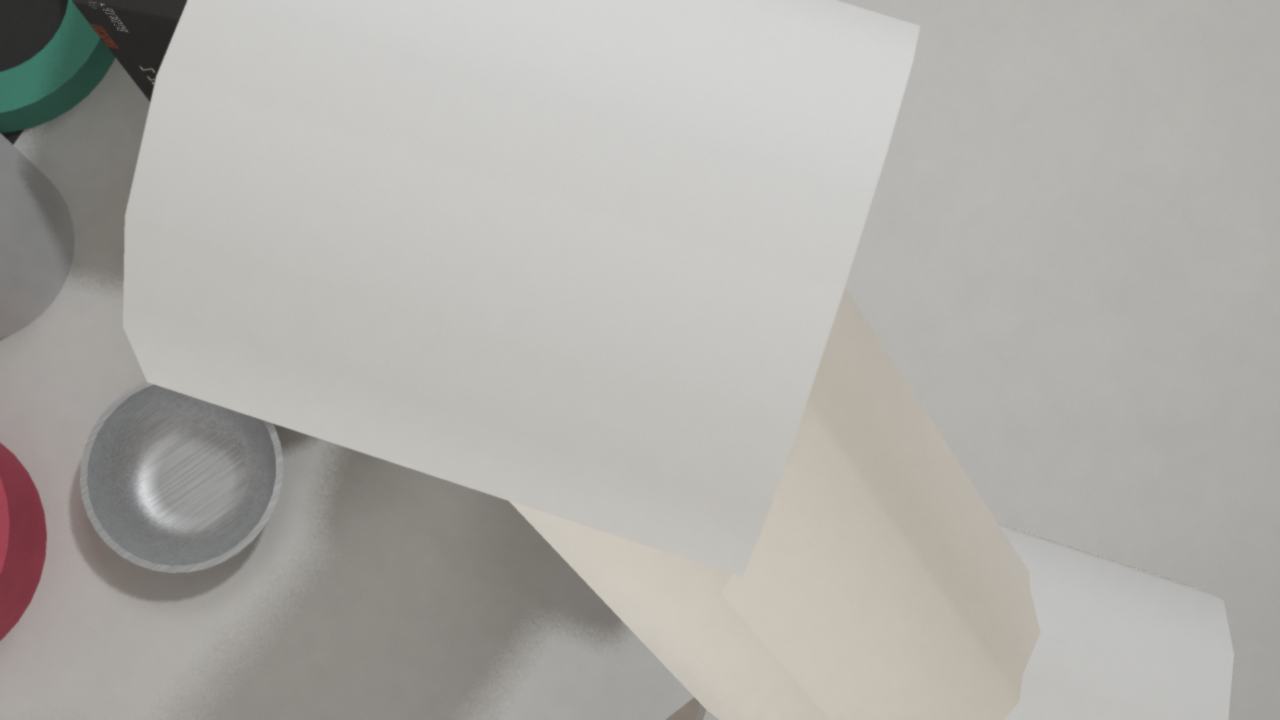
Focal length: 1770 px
Along the viewing direction, how far away is the bowl located at [179, 479]? Use a full sentence. -> The bowl located at [179, 479] lies at roughly 30.8 inches from the camera.
how far between the bowl located at [179, 479] and the spot at pixel [223, 510]
Use a full sentence. -> The direct distance between the bowl located at [179, 479] and the spot at pixel [223, 510] works out to 1.0 inches.
Under 70 inches from the camera, the spot at pixel [223, 510]? -> yep
Estimate depth: the spot at pixel [1046, 314]. Use a full sentence. -> Along the camera's viewing axis, the spot at pixel [1046, 314] is 31.6 inches out.
